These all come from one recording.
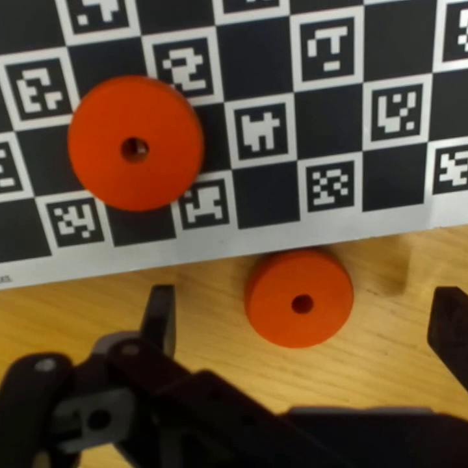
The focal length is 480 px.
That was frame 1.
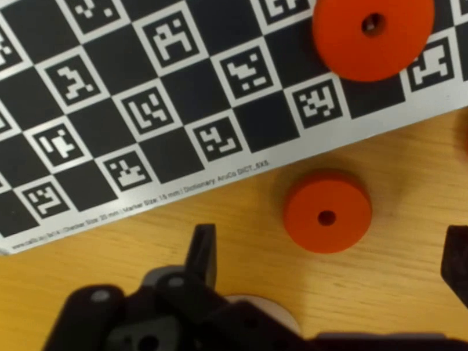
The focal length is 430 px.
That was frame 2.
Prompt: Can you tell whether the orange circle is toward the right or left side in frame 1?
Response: left

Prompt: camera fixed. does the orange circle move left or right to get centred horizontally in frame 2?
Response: left

